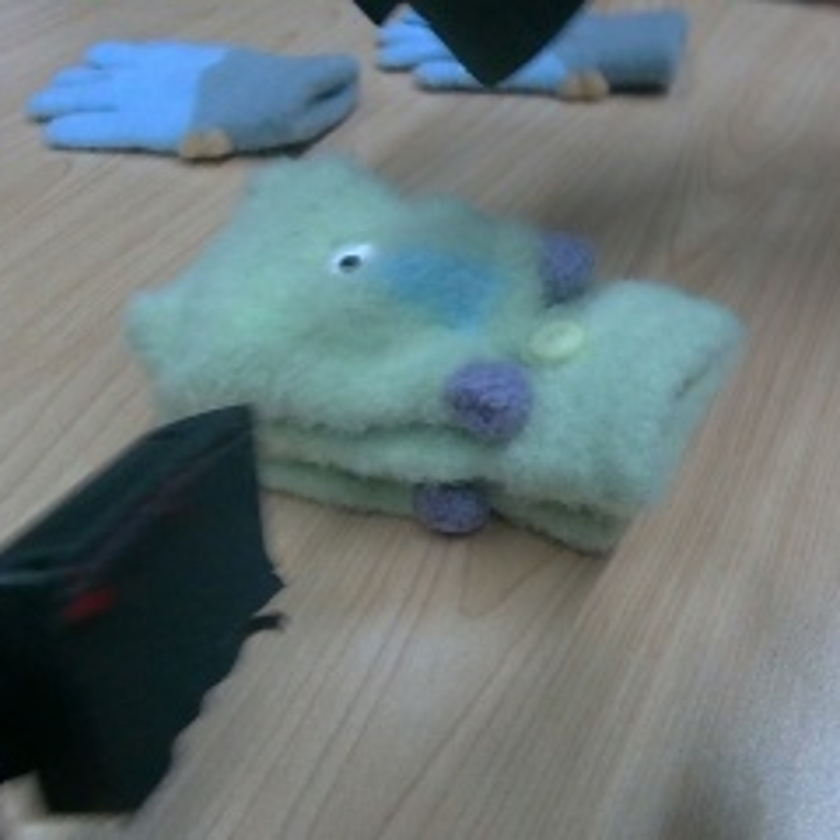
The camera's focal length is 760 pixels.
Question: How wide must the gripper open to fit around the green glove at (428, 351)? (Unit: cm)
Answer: 6.7 centimeters.

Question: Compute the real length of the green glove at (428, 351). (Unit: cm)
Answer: 10.8 centimeters.

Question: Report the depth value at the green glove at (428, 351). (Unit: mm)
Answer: 145 millimeters.

